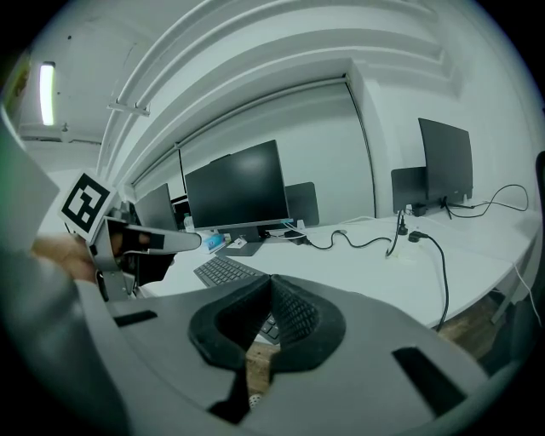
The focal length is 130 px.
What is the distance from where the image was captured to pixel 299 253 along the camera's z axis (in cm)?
45.9

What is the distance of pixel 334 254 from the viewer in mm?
397

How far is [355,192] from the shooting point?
0.811m

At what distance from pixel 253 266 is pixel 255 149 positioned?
0.441m

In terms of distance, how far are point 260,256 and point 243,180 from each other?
1.029 ft

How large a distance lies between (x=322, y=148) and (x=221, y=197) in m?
0.739

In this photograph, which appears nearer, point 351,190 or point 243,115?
point 351,190

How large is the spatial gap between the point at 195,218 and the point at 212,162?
0.314 m

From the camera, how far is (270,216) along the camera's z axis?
499mm

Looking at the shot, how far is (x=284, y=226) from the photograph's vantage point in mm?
714

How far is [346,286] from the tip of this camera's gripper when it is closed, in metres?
0.257

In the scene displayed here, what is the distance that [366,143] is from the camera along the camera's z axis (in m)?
0.708

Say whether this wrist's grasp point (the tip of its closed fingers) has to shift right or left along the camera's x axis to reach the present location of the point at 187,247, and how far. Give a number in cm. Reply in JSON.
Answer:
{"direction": "left", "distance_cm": 9.5}

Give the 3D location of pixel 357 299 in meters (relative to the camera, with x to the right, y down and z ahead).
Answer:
(0.050, 0.051, 0.060)

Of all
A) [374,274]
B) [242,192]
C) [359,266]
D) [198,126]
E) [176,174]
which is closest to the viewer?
[374,274]

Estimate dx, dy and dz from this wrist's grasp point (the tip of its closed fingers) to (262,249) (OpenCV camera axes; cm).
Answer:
(-3.6, 10.4, 44.6)

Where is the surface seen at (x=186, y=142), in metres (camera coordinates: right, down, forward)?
(-0.938, -0.778, 1.137)

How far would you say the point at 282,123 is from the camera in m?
0.843

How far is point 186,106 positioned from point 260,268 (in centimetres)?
149.6

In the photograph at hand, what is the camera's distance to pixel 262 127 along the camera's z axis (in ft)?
2.926

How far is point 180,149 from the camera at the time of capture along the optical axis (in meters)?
1.189

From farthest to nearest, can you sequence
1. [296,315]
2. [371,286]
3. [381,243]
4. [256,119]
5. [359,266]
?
[256,119]
[381,243]
[359,266]
[371,286]
[296,315]

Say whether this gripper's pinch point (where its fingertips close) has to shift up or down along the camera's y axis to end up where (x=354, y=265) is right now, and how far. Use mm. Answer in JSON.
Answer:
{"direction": "down", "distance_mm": 91}

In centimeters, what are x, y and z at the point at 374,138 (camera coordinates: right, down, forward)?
(63.9, -47.7, 61.3)

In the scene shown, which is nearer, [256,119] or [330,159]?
[330,159]

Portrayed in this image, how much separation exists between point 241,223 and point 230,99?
98.7 centimetres

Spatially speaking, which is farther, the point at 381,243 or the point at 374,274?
the point at 381,243
